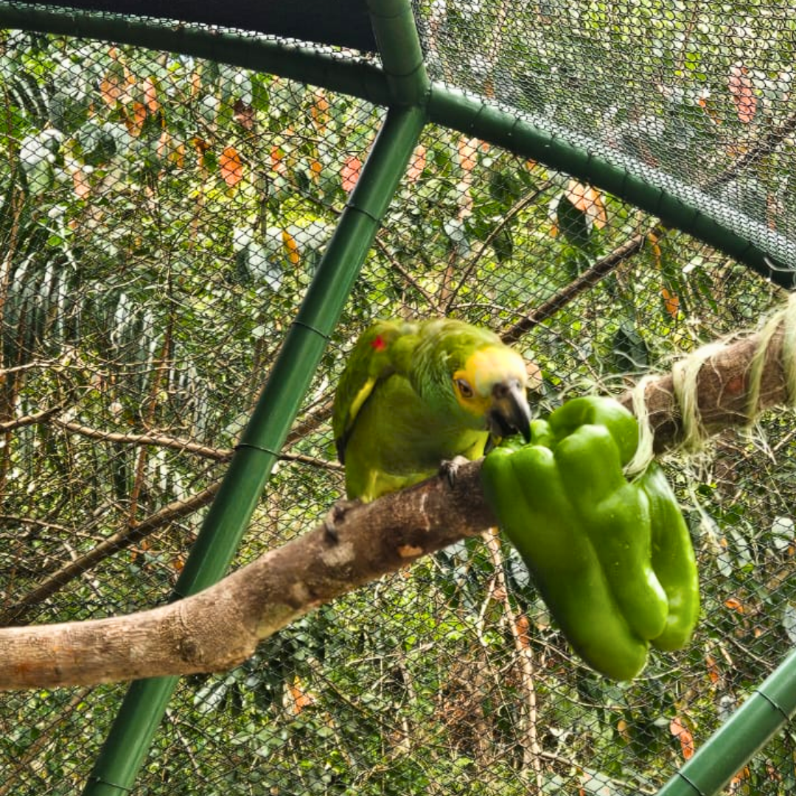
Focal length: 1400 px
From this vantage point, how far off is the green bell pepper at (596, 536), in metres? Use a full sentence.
The depth of the green bell pepper at (596, 536) is 0.742 m.
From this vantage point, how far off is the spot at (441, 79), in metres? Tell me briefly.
The depth of the spot at (441, 79) is 1.100 m.
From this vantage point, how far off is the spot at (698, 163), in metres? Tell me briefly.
The depth of the spot at (698, 163) is 1.087 m.
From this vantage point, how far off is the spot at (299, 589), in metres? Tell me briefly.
The depth of the spot at (299, 589) is 0.879 m.
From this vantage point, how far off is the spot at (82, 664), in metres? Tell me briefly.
The depth of the spot at (82, 664) is 0.906 m.
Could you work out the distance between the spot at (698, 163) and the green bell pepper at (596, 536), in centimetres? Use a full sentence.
The Euclidean distance from the spot at (698, 163) to the green bell pepper at (596, 536) measures 44.8 cm.
